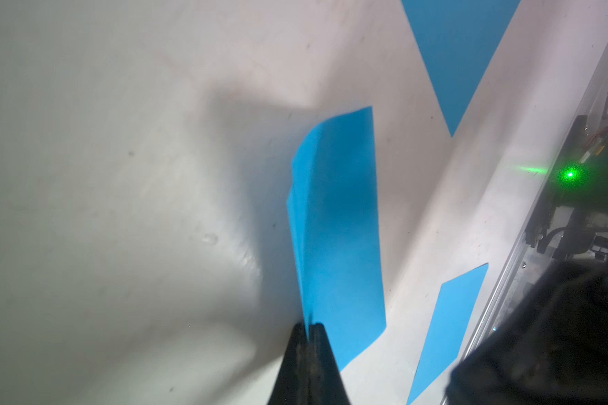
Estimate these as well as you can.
distance gripper fingertips→the paper at pixel (x=338, y=232)? Reply in plain English. From the fingertips, the distance to the paper at pixel (x=338, y=232) comes to 4 cm.
